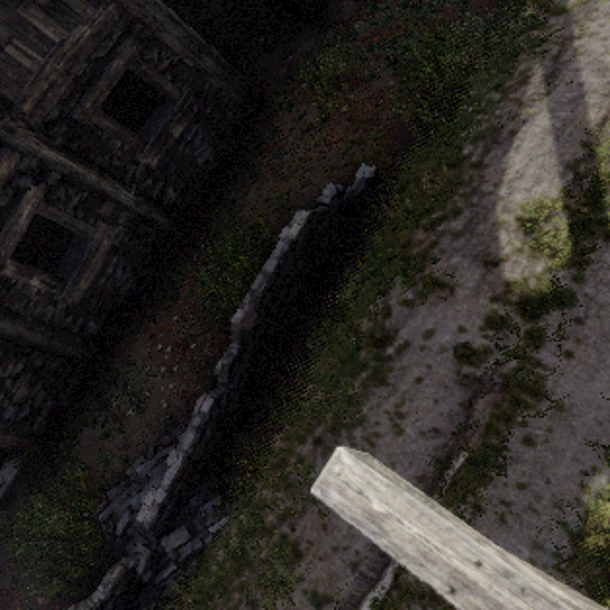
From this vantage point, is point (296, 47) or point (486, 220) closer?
point (486, 220)

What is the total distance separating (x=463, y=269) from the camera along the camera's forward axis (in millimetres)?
7482

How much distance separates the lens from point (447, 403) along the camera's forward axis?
6.86m

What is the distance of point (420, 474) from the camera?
666 centimetres

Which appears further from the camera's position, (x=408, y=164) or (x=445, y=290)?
(x=408, y=164)

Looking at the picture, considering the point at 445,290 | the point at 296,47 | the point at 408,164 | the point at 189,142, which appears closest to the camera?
the point at 445,290

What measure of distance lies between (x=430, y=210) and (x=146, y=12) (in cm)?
490

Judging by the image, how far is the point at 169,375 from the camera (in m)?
9.48

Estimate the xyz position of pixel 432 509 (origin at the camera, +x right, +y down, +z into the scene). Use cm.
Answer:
(40, 64, 184)

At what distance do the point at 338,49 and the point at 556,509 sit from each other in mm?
8226

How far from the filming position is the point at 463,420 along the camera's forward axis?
21.9 ft

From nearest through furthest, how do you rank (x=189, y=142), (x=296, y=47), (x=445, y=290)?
(x=445, y=290) → (x=189, y=142) → (x=296, y=47)

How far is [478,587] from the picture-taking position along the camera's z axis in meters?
1.66

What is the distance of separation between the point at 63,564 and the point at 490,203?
7.39m

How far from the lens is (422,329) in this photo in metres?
7.41

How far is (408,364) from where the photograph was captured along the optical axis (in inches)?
287

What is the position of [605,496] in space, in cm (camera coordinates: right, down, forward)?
(284, 181, 551)

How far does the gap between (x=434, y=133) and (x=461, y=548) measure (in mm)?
7942

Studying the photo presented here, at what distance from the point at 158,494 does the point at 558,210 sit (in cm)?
589

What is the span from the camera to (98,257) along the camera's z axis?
989 cm

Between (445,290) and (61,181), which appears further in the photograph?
(61,181)

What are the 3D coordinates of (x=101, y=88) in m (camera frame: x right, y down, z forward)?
(-2.78, -2.96, 9.23)

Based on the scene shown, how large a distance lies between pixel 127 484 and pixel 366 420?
3.67 meters
